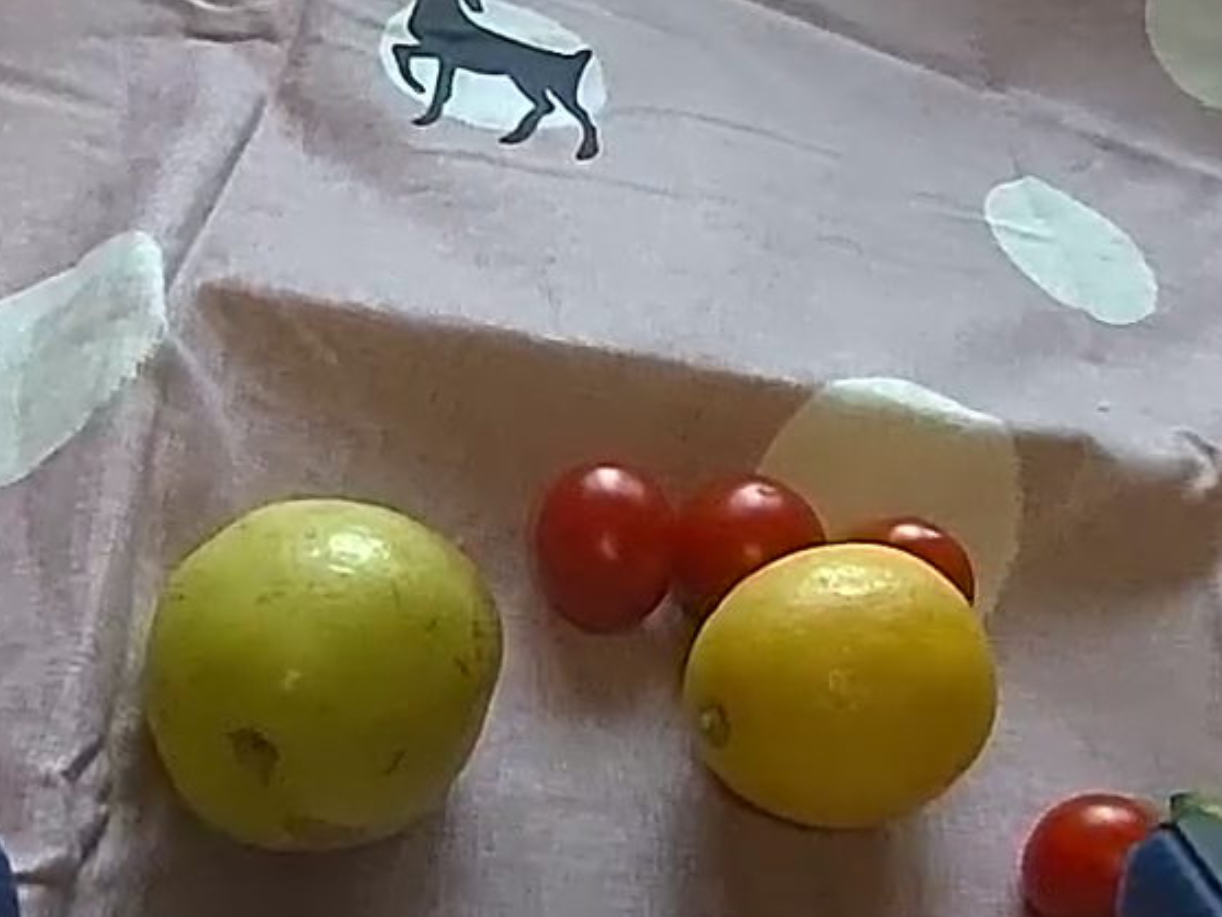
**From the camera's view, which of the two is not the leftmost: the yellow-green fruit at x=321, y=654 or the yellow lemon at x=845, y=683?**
the yellow lemon

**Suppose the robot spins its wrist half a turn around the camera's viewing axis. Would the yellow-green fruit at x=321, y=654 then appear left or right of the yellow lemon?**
right

